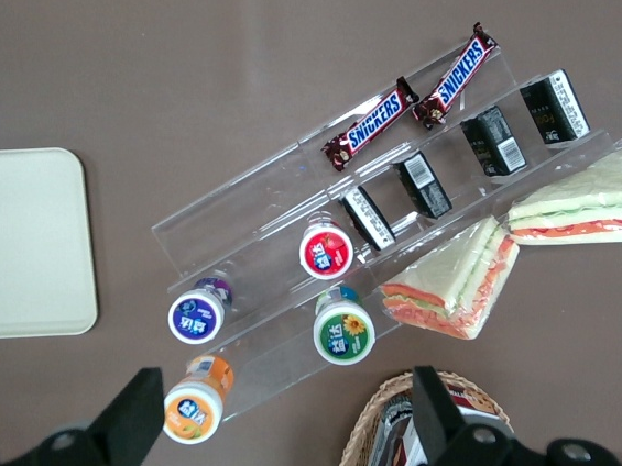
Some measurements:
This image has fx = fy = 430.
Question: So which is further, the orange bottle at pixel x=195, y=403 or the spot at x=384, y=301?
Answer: The spot at x=384, y=301

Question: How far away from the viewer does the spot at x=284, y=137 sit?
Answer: Approx. 58.2 cm

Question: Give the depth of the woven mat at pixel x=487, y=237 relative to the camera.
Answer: I'd need a view that shows the woven mat, and this one doesn't.

